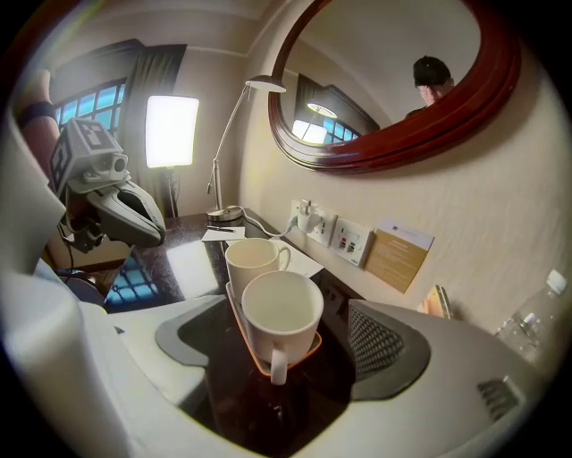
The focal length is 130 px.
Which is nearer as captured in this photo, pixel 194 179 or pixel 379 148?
pixel 379 148

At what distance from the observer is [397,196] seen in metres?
0.194

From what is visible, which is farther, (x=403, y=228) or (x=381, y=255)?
(x=381, y=255)

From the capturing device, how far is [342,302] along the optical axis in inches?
9.78

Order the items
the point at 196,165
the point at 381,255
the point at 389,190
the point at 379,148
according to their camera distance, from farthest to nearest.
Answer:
1. the point at 196,165
2. the point at 381,255
3. the point at 389,190
4. the point at 379,148

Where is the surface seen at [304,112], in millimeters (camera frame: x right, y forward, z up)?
(50, 332, 364)

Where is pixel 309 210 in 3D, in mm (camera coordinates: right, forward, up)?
(51, 313, 48)

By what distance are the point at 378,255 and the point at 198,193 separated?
3.533ft

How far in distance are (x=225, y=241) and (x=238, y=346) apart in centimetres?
33.5

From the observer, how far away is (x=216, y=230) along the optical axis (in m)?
0.497

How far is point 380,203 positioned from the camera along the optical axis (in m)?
0.222

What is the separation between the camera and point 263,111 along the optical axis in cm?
58.4

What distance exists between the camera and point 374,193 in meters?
0.230

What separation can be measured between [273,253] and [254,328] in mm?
127

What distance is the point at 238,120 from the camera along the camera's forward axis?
853 millimetres

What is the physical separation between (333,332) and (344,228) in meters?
0.212

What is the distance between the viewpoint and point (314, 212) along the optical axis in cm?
31.3

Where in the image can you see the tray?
(310, 351)
